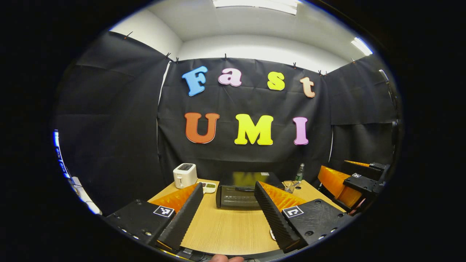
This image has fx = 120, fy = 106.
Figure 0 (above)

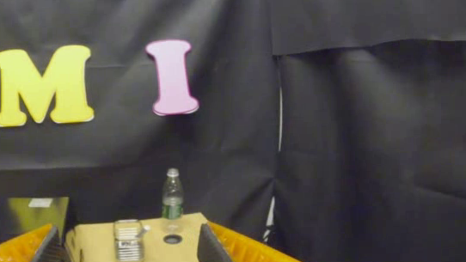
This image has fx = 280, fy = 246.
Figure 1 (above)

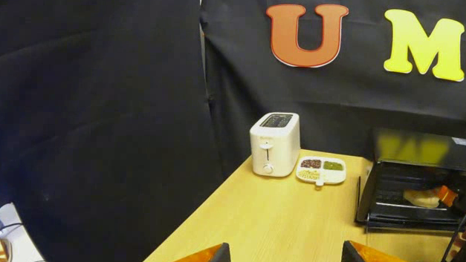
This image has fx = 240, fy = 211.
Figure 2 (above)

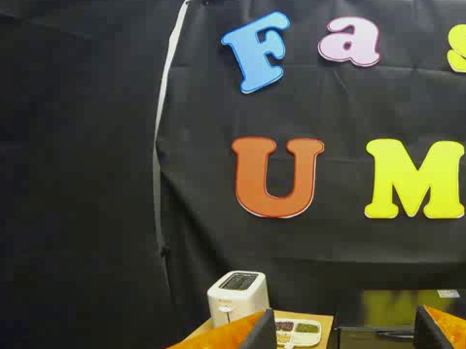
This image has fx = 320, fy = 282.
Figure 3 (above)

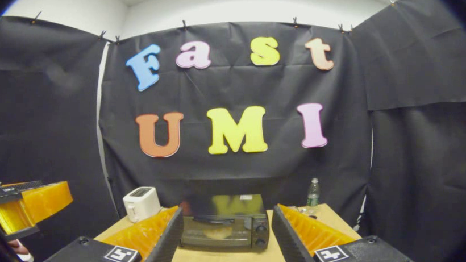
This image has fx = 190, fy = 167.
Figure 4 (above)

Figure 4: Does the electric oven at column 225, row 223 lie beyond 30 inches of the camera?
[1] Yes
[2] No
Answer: 2
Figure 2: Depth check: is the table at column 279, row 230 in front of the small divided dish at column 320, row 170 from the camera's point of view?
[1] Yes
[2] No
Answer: 1
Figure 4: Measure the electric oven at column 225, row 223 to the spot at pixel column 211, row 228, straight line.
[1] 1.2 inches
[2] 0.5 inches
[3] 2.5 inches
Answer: 3
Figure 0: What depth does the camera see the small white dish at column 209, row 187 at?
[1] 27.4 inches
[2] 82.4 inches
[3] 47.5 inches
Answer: 1
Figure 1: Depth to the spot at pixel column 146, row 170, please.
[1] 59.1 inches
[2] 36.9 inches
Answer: 2
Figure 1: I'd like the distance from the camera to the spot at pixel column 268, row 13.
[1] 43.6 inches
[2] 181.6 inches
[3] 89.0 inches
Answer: 1
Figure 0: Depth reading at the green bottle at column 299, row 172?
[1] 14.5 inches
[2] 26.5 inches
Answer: 2
